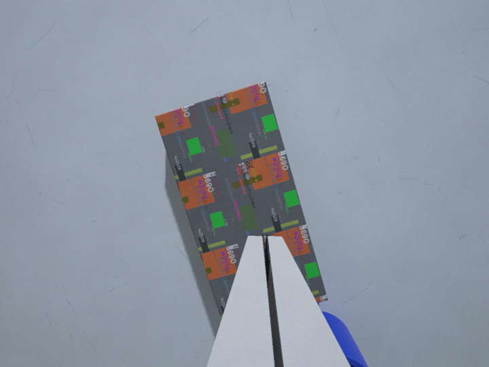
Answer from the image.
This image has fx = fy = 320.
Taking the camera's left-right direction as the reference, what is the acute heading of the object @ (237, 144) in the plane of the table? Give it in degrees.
73
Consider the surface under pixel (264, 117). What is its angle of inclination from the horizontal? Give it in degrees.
0
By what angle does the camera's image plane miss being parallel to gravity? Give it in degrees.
82
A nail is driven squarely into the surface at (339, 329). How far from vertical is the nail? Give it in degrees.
88
